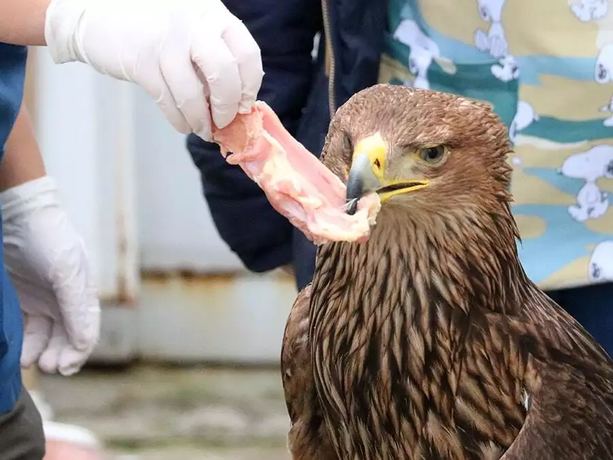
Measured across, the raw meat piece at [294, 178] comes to 4.3 centimeters.
